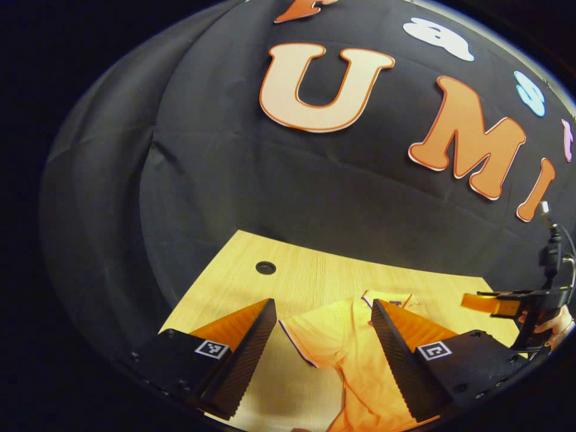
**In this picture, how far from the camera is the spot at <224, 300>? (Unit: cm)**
Roughly 35.5cm

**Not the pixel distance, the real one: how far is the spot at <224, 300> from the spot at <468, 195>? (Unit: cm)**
Roughly 69.3cm

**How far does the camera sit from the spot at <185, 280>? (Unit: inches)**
Roughly 24.6in

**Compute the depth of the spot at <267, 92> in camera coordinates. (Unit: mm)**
Roughly 401mm

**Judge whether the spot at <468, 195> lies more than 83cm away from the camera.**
No

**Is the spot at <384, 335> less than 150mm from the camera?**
Yes

